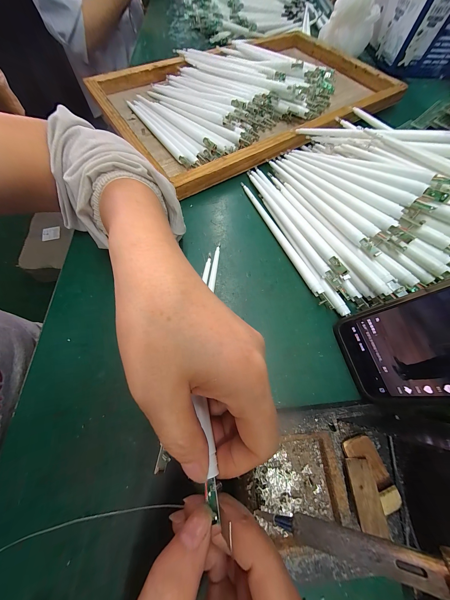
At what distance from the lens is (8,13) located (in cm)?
55.9

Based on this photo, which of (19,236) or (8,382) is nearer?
(8,382)

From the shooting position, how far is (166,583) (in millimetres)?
80

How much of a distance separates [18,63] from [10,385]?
1.090 metres

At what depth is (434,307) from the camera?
0.137 meters

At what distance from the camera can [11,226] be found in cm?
100.4

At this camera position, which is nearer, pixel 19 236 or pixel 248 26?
pixel 248 26

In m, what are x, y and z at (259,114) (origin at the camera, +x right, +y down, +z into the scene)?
(0.054, -0.294, 0.308)

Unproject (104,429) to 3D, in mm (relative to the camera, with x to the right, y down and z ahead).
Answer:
(-103, 110, 166)

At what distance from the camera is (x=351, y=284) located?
212 millimetres

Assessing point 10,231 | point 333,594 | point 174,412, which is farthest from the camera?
point 10,231

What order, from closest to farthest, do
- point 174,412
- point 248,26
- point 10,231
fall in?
point 174,412, point 248,26, point 10,231

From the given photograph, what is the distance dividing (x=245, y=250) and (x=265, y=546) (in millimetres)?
229

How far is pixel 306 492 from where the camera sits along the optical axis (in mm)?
152

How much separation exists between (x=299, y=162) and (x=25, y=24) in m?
0.957

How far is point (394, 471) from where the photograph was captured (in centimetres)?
15.1

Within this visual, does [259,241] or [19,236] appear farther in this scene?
[19,236]

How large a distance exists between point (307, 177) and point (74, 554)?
421 mm

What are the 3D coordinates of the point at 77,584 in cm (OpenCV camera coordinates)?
(-10.1, 19.5, 13.3)

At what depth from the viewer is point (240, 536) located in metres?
0.087

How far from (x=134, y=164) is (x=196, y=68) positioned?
38.4 centimetres

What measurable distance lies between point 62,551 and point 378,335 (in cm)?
29.0

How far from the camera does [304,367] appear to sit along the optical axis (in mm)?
191
